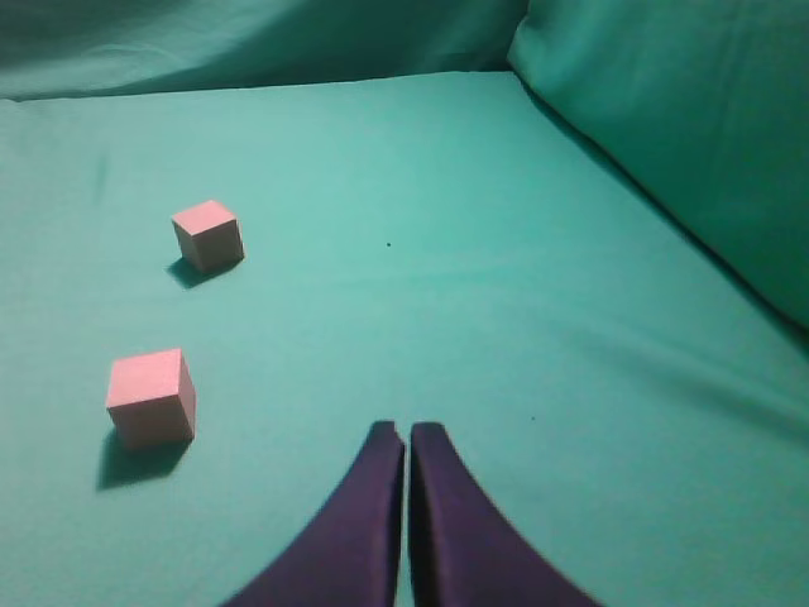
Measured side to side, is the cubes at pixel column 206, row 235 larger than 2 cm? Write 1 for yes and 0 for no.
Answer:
1
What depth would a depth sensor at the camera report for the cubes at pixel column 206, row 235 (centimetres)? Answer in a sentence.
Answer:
It's 38.0 cm away.
